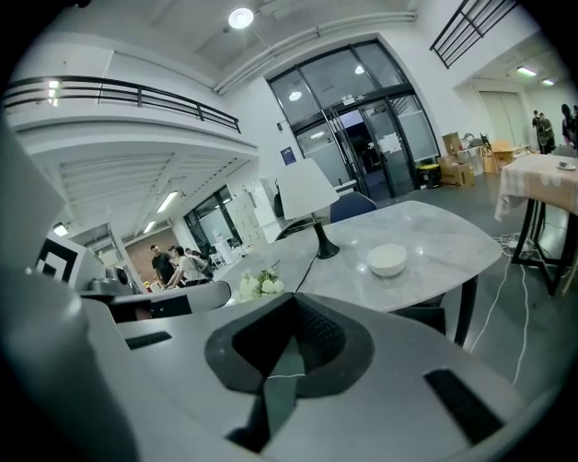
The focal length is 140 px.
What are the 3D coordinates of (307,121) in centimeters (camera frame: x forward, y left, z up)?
(293.0, -46.0, 277.0)

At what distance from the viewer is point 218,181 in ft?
13.196

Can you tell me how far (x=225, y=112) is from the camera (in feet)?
9.406

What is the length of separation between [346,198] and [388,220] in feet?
2.355

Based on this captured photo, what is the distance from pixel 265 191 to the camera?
11.004 feet

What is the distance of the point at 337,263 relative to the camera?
17.87 inches

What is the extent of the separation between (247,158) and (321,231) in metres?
3.571

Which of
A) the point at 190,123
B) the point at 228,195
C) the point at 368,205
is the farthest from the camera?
the point at 228,195

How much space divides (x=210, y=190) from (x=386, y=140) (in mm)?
5387

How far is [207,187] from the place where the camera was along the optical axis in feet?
13.768

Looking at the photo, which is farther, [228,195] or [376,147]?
[228,195]

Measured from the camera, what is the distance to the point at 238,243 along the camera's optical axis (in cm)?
462.8

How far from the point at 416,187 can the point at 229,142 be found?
4441 mm

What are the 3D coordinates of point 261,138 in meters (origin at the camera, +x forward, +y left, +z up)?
(3.233, 0.732, 2.434)

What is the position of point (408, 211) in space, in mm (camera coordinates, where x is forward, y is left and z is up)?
(539, -570, 91)

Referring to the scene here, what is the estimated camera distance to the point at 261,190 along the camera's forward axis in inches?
132.92

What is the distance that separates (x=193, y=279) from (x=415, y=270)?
3278 mm

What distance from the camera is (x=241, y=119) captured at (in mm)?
3194

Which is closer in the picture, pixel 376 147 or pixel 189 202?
pixel 376 147

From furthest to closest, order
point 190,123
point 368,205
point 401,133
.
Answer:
1. point 401,133
2. point 190,123
3. point 368,205

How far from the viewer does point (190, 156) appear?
2299mm

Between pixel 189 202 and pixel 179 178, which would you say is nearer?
pixel 179 178

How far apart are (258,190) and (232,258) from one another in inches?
99.75
